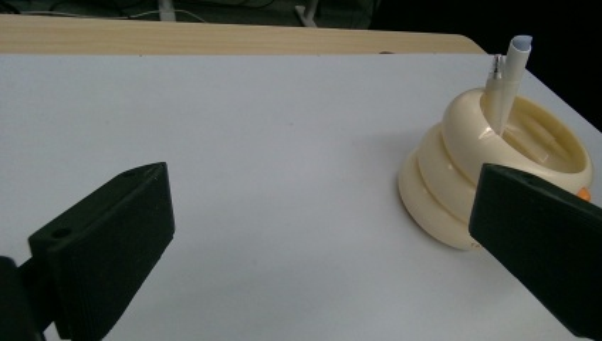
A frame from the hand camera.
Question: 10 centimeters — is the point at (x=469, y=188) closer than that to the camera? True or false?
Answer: False.

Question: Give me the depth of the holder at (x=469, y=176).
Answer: Roughly 20.8 centimeters.

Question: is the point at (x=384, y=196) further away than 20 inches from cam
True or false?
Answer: False.

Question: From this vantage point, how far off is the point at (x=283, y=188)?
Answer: Roughly 24.6 centimeters.

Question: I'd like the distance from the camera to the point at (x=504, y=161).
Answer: Roughly 18.7 centimeters.

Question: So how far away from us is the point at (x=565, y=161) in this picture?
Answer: Roughly 22.1 centimeters.

